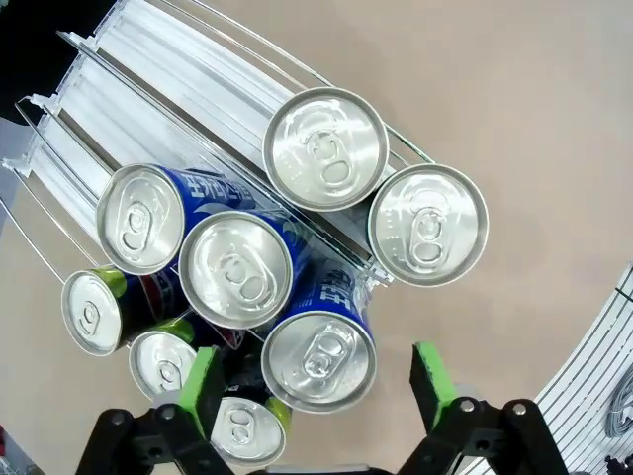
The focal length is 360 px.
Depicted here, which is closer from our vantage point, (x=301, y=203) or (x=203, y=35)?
(x=301, y=203)

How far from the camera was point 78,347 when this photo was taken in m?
0.322

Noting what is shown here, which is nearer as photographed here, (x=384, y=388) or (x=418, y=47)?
(x=418, y=47)

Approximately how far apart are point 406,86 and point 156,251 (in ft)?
0.761

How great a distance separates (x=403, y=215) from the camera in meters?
0.145

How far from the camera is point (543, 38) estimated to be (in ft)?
0.839

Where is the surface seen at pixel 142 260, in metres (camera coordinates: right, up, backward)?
(-0.083, -0.010, -0.155)

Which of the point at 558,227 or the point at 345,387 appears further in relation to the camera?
the point at 558,227

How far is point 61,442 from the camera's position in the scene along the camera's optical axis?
34.6cm

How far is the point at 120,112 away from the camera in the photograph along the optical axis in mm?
283

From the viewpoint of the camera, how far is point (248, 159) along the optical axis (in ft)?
0.924

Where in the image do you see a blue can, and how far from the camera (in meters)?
[318,359], 0.153 meters

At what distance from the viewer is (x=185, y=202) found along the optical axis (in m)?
0.155

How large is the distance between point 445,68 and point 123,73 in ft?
0.972

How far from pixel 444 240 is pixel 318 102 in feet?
0.261

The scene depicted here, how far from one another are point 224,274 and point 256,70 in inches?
7.80

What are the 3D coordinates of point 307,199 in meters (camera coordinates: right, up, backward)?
(-0.005, 0.017, -0.147)

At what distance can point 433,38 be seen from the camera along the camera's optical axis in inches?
10.43
